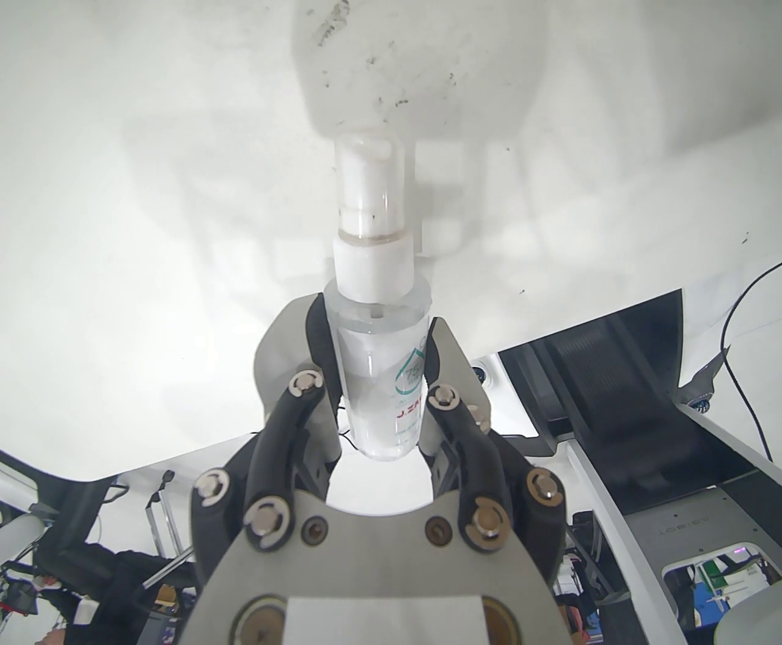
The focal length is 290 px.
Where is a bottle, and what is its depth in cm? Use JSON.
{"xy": [379, 303], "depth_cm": 9.9}
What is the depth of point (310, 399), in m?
0.089
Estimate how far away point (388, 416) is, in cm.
12.9
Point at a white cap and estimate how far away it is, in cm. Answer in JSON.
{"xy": [373, 245], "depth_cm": 8.7}
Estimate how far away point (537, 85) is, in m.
0.085
